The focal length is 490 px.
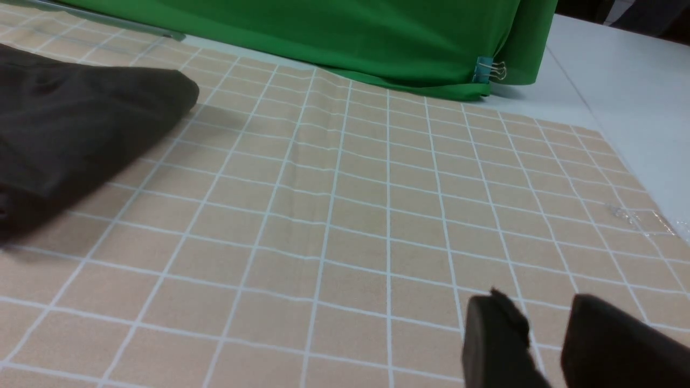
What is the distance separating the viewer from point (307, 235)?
350 mm

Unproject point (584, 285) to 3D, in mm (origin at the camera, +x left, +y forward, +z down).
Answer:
(-169, 361, 61)

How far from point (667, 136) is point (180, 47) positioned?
63.5cm

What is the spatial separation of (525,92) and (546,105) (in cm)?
4.1

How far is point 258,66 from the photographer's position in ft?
1.961

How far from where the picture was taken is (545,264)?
37.3 cm

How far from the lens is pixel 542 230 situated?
1.350 feet

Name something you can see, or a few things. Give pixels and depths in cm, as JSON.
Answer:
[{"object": "green backdrop", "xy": [323, 33], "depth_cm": 60.0}]

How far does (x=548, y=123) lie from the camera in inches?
24.12

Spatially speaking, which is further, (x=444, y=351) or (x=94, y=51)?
(x=94, y=51)

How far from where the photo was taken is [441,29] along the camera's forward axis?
0.579 m

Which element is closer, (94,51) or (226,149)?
(226,149)

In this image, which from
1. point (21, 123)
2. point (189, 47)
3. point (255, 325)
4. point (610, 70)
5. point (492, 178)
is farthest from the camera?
point (610, 70)

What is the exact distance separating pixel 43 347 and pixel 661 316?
1.262 ft

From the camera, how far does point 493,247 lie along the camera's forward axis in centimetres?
38.0

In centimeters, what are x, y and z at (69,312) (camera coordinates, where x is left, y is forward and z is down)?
(15.2, 26.2, 5.9)

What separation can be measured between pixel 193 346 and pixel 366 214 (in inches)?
6.72

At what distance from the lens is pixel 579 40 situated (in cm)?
104.1
